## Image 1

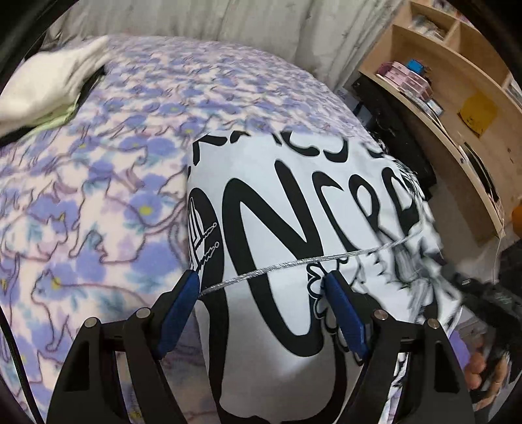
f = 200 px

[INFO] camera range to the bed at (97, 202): 16 cm
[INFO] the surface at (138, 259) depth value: 15 cm
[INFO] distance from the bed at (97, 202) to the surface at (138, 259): 8 cm
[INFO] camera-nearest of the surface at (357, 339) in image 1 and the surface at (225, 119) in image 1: the surface at (357, 339) in image 1
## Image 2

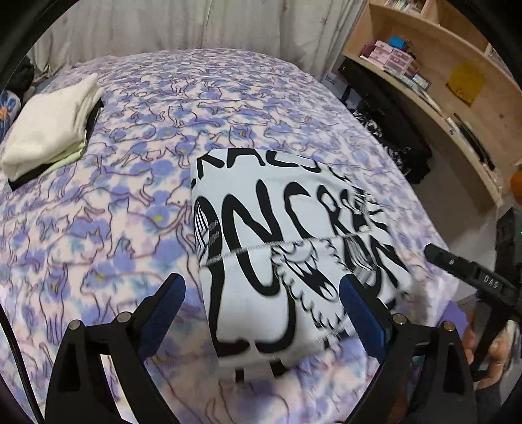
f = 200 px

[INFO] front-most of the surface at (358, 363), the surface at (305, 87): the surface at (358, 363)
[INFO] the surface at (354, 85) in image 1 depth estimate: 89 cm
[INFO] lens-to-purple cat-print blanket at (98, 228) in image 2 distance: 23 cm
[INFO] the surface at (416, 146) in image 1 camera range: 71 cm
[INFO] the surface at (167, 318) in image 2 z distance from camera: 8 cm
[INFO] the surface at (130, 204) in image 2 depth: 27 cm
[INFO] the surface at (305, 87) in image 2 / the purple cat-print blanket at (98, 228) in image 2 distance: 86 cm
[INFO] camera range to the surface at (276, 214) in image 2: 24 cm
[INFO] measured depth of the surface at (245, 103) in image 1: 38 cm
